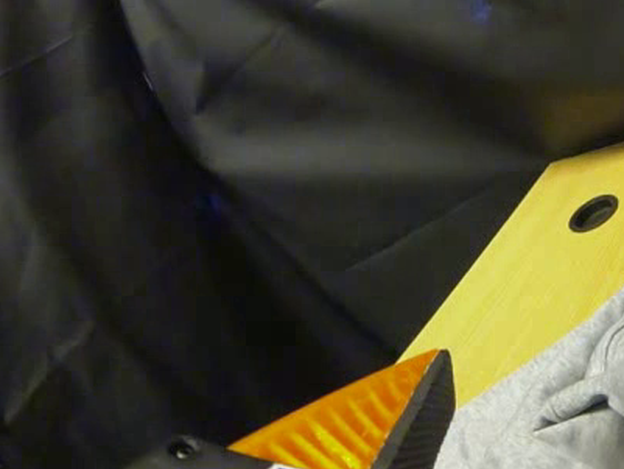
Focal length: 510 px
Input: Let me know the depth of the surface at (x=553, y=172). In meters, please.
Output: Around 0.496 m
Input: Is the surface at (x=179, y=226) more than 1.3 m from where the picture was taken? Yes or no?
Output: No
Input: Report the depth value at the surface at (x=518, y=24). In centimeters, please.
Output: Around 38.1 cm
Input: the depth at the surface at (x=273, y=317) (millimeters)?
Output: Around 745 mm
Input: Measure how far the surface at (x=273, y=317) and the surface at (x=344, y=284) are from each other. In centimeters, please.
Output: Around 12.4 cm
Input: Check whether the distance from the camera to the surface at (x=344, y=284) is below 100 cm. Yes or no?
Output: Yes
